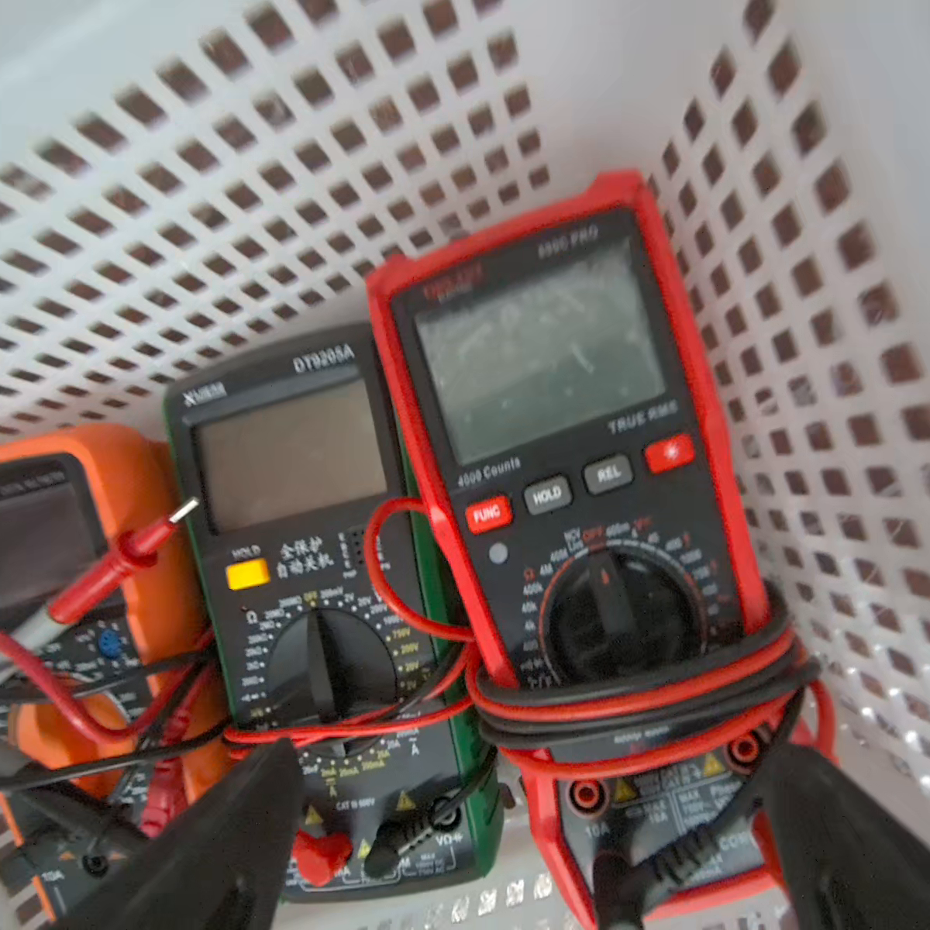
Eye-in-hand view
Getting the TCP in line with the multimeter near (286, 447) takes 80 mm to the left and 18 mm up.
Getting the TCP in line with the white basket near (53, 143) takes 100 mm to the left and 96 mm up.
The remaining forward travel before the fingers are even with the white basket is 61 mm.
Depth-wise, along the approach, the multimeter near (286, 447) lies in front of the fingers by 91 mm.
